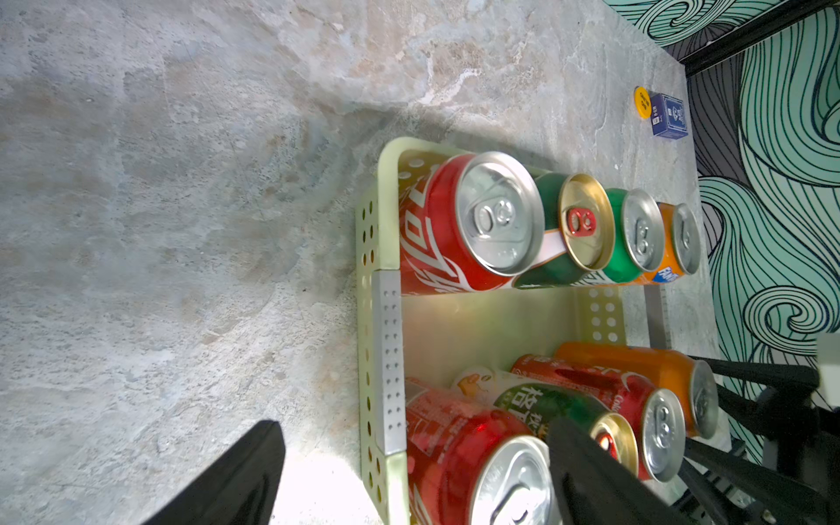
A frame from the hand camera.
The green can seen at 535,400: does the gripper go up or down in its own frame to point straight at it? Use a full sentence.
In gripper coordinates, pointing straight at the green can seen at 535,400 requires the gripper to move down.
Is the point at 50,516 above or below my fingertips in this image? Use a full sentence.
In the image, the point at 50,516 is below the fingertips.
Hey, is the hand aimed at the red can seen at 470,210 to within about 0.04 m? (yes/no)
no
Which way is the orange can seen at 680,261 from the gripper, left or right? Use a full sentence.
In the photo, the orange can seen at 680,261 is found to the right of the gripper.
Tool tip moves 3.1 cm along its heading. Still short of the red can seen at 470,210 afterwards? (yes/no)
yes
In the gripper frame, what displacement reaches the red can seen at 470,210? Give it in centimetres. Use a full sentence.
The fingertips will meet the red can seen at 470,210 after a gripper-frame move of 2.5 cm right, 5.1 cm up and 6.3 cm forward.
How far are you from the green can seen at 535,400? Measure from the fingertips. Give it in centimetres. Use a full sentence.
From the end effector fingertips to the green can seen at 535,400 it is 10.9 cm.
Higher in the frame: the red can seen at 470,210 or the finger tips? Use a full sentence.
In the frame, the red can seen at 470,210 appears higher than the finger tips.
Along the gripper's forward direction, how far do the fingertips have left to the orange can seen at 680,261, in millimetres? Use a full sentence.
Along the tool axis, the orange can seen at 680,261 sits beyond the tool tip by 141 mm.
